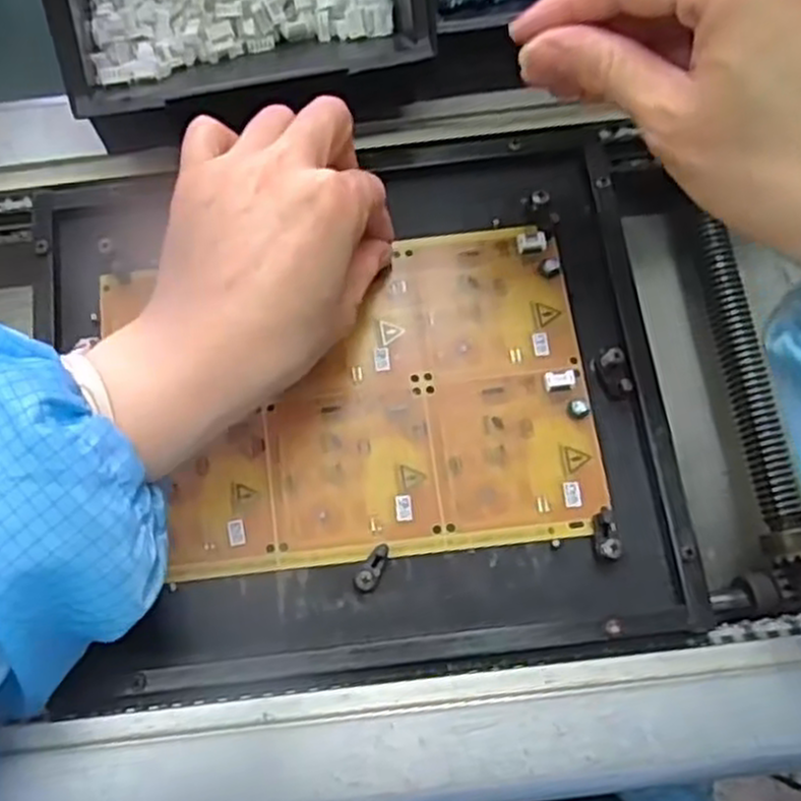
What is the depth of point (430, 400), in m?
0.34
